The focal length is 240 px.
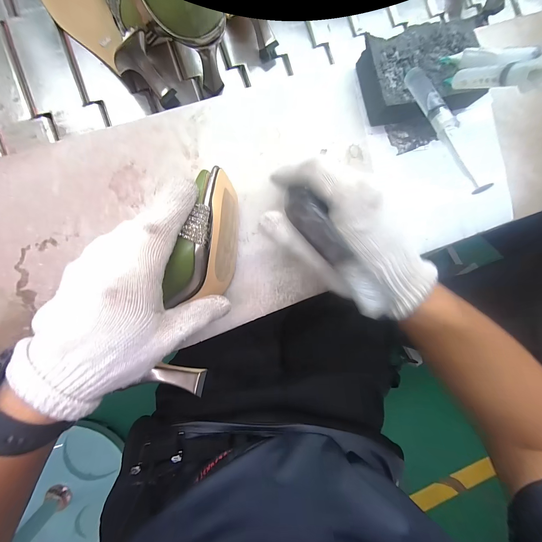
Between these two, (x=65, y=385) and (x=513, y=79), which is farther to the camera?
(x=513, y=79)

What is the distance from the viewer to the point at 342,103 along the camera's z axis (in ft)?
0.953

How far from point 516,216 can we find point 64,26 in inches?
24.74

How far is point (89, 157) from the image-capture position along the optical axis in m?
0.253

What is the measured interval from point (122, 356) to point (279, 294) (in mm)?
162

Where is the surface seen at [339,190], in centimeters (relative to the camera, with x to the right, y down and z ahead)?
(5.1, -6.0, 17.9)

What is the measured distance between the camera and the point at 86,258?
19.0cm

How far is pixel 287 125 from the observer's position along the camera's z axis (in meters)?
0.280

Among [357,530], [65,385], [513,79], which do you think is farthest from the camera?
[357,530]

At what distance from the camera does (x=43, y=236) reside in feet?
0.818

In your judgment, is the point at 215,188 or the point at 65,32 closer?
the point at 215,188

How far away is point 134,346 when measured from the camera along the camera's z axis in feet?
0.545

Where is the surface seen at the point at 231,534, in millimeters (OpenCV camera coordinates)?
(-33, 221, 201)

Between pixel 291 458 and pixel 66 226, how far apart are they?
0.370m

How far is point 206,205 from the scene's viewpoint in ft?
0.645

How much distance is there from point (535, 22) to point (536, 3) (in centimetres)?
11.2

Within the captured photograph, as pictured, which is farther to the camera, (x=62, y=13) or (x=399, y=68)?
(x=62, y=13)

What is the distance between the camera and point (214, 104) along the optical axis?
0.273 metres

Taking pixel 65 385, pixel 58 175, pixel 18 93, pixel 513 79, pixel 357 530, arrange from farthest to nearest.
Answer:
pixel 18 93
pixel 58 175
pixel 357 530
pixel 513 79
pixel 65 385

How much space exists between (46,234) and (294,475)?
0.377 metres

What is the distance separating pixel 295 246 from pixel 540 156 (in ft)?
1.277

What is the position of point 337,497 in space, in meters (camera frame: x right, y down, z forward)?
(0.069, 0.236, 0.249)

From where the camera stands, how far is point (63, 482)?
0.876 meters
